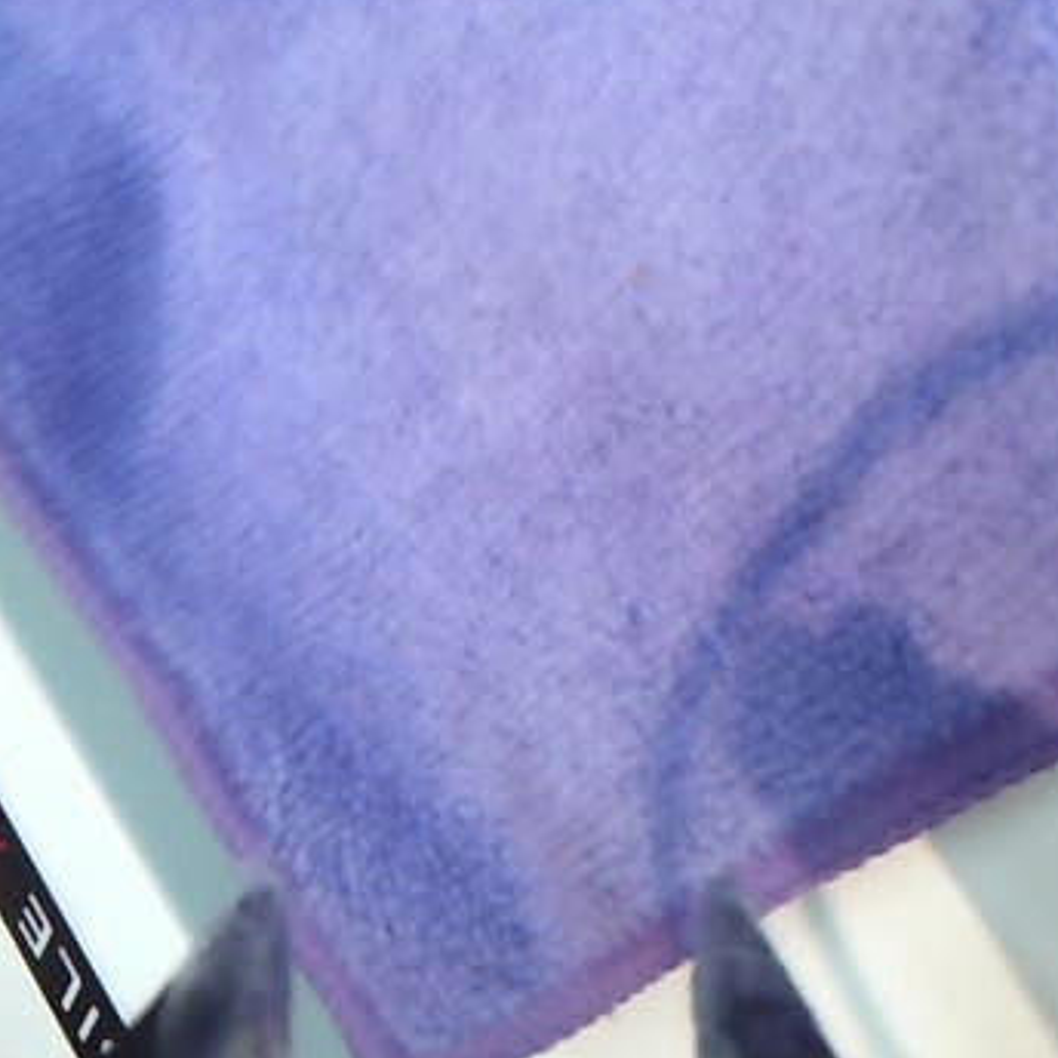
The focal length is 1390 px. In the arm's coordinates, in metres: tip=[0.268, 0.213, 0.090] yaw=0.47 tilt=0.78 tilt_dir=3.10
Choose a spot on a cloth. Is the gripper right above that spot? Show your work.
Cloth: pixel (678, 229)
Spot straight below the gripper: (877, 669)
Gap right in the image ≈ -0.025 m
Gap up in the image ≈ 0.040 m
Image right, in the arm's axes = (cos(yaw), sin(yaw)) = (cos(0.47), sin(0.47)) = (0.892, 0.453)
Image up, in the arm's axes = (-sin(yaw), cos(yaw)) = (-0.453, 0.892)
Move = gap right * image right + gap up * image up = -0.025 * (0.892, 0.453) + 0.040 * (-0.453, 0.892) = (-0.040, 0.024) m
New position = tip + move = (0.268, 0.213) + (-0.040, 0.024) = (0.228, 0.237) m
Distance to move = sqrt((-0.040)^2 + 0.024^2) = 0.047 m
Lined up (within 0.02 m)? 0.047 >= 0.02, so no
